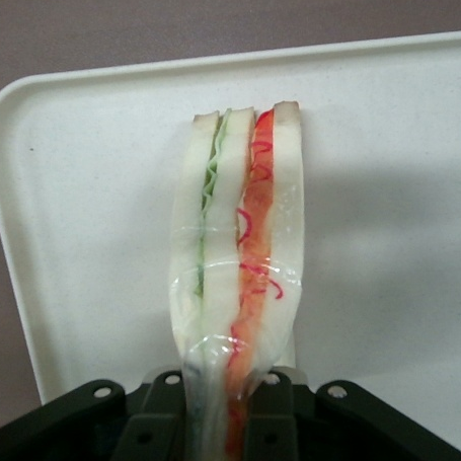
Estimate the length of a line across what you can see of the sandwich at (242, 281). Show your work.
Physical span ~ 4.7 cm
Endpoints: (168, 281), (301, 281)
Span in pixels = 301 - 168 = 133 px
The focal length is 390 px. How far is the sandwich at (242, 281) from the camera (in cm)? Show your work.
Depth = focal length * physical span / span in pixels = 390 * 4.7 / 133 = 13.8 cm
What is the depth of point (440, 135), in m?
0.189
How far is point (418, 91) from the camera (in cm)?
18.5
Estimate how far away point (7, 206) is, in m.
0.197
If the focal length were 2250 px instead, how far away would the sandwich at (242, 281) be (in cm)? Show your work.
Depth = focal length * physical span / span in pixels = 2250 * 4.7 / 133 = 79.5 cm
